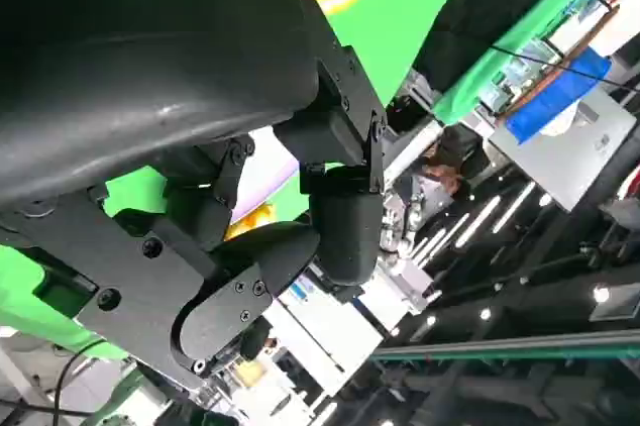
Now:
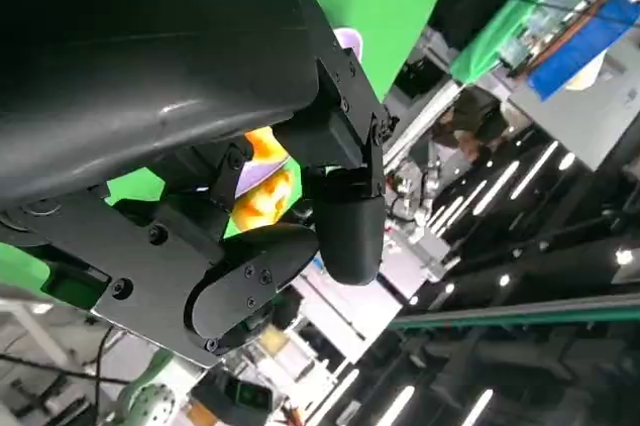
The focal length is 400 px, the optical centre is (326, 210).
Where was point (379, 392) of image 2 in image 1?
out of view
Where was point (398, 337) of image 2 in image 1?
[378, 370]
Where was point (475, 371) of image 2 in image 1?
[455, 407]
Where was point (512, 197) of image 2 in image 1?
[493, 231]
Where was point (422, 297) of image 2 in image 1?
[403, 329]
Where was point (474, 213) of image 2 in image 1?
[457, 246]
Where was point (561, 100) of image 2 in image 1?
[538, 144]
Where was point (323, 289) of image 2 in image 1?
[303, 319]
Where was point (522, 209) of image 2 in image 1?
[503, 243]
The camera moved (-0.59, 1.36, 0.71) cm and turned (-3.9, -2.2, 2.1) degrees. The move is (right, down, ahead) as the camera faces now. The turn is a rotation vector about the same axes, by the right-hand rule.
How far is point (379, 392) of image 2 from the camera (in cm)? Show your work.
Match in image 1: out of view, so can't triangulate
Estimated depth ≈ 495.4 cm
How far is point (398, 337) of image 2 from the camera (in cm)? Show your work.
Match in image 1: (378, 370)
Lens distortion: small
Corrected for the turn = (378, 370) rotated by (3.9, 2.2, -2.1) degrees = (397, 338)
Parallax in x = 397 - 398 = -1 px, too small to triangulate
Estimated depth ≈ 543.3 cm
